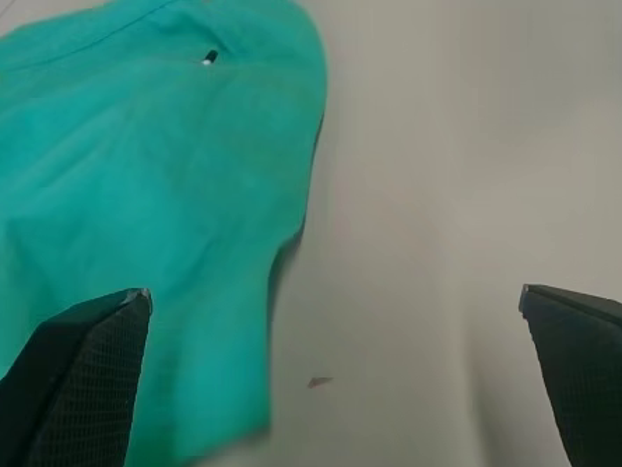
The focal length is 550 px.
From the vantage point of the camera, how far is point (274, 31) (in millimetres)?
217

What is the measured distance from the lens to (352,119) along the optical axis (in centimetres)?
19.5

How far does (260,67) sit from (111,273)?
0.323 ft

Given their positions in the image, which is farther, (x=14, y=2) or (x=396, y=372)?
(x=14, y=2)

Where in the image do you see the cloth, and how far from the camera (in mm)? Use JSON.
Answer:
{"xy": [56, 172], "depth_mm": 184}

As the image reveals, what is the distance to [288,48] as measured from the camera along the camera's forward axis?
213 mm

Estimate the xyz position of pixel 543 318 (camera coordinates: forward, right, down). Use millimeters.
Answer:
(97, 41, 15)

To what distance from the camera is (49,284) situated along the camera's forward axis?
0.495 ft

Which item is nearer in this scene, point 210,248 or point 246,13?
point 210,248

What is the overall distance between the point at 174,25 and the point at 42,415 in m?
0.21

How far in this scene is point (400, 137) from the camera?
185mm

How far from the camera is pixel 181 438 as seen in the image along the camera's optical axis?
4.98 inches

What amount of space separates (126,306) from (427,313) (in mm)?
81

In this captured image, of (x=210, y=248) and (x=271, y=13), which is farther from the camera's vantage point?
(x=271, y=13)

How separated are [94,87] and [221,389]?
0.14 metres

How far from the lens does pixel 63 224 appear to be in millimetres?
163

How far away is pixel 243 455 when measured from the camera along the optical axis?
12.4 centimetres

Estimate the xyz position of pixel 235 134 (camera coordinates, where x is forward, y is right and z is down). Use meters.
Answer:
(0.182, -0.025, -0.033)
